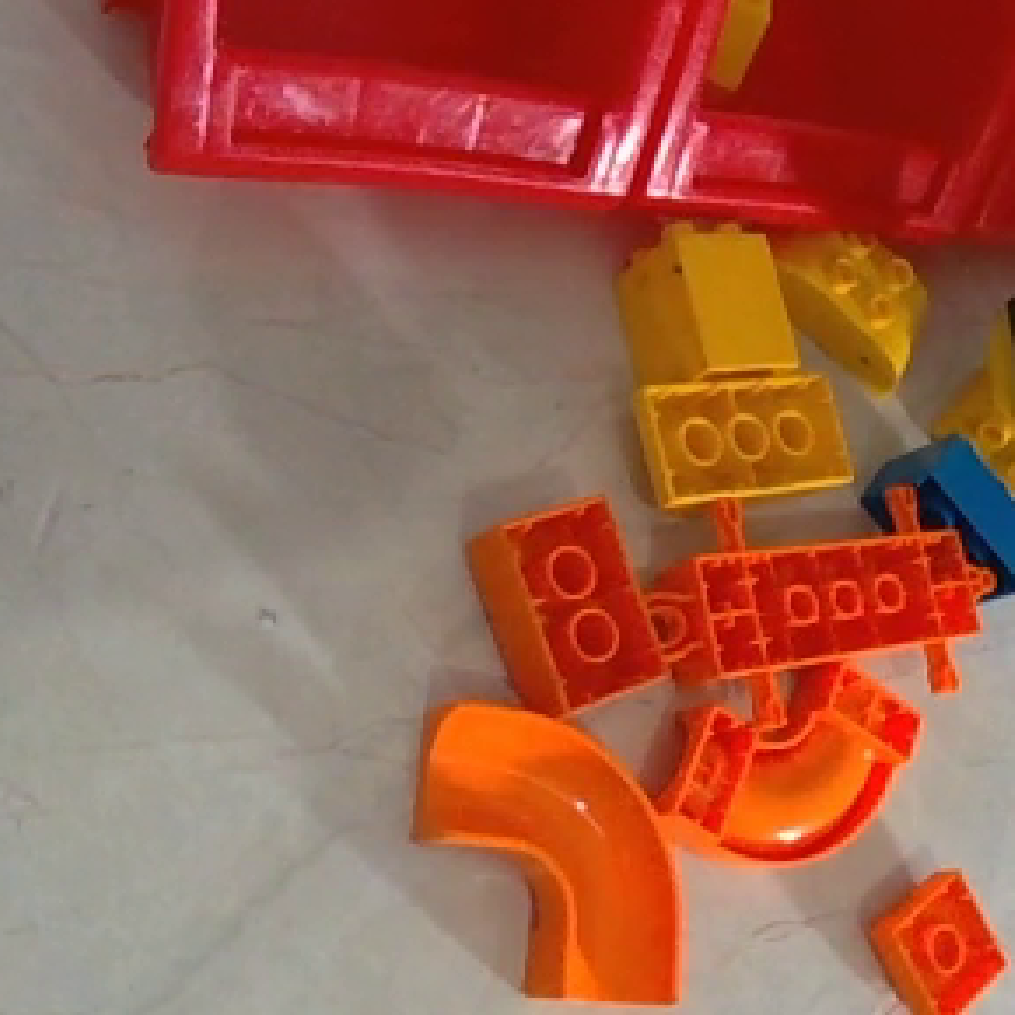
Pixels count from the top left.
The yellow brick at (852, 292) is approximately 0.03 metres in width.
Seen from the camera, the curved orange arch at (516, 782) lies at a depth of 0.32 metres.
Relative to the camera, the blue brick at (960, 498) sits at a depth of 0.40 metres.
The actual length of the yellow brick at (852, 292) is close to 0.05 metres.
